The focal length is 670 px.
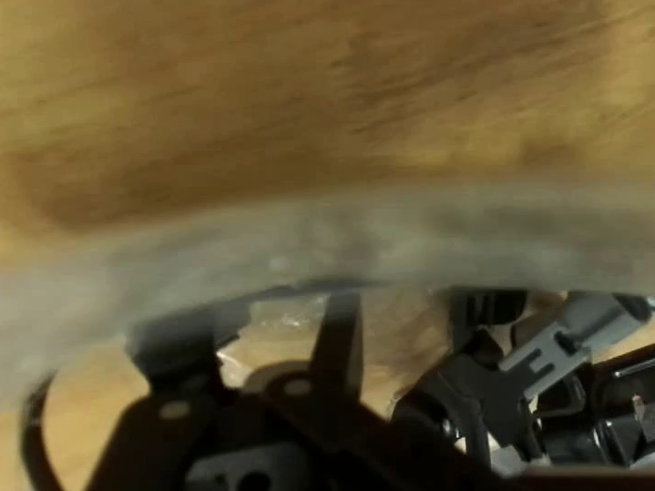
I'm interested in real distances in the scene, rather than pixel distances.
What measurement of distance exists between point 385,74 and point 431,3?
1.9 cm

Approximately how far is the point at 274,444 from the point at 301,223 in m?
0.082

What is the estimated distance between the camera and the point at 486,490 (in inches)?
3.14

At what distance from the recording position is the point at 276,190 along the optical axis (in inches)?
6.89

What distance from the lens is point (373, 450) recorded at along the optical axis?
3.53 inches

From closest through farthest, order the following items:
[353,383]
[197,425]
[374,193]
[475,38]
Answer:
[197,425] → [353,383] → [475,38] → [374,193]

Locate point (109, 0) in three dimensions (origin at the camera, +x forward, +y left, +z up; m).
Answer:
(0.137, 0.041, 0.047)

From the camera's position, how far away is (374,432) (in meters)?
0.093

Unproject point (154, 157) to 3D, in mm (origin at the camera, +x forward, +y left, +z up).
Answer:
(163, 39, 20)

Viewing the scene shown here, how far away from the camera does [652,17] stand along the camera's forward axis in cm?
15.2

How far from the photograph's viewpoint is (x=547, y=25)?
0.151 m

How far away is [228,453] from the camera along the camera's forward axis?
11.1 centimetres

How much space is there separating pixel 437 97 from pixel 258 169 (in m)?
0.047

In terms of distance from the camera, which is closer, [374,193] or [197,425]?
[197,425]

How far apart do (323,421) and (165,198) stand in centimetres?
8.8

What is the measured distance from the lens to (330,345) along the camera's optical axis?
0.431ft

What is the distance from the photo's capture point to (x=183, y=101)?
0.154 metres

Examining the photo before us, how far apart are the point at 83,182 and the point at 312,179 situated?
53mm

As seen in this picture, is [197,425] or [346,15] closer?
[197,425]

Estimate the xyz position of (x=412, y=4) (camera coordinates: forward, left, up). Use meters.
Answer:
(0.144, -0.018, 0.052)

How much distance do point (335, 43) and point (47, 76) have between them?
0.193 ft

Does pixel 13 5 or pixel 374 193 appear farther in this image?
pixel 374 193

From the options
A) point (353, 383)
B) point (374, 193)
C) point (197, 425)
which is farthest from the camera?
point (374, 193)
